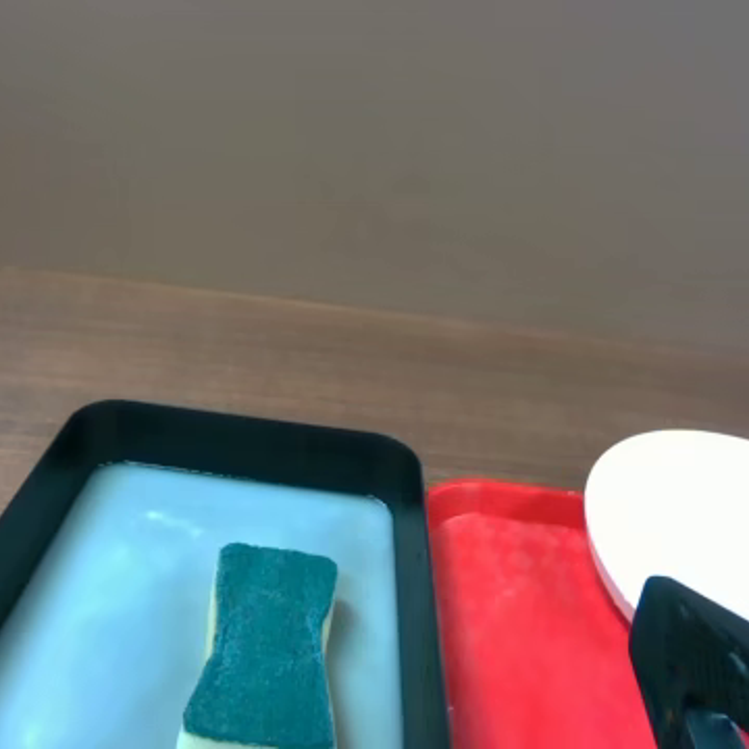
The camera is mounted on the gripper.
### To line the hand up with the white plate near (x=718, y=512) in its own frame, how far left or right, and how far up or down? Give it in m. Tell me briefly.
Move the gripper 0.237 meters right and 0.162 meters down.

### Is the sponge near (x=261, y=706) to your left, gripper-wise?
yes

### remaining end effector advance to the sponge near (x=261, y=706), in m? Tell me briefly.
The sponge near (x=261, y=706) is 0.091 meters ahead.

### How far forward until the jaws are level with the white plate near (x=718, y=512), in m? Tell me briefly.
0.234 meters ahead.

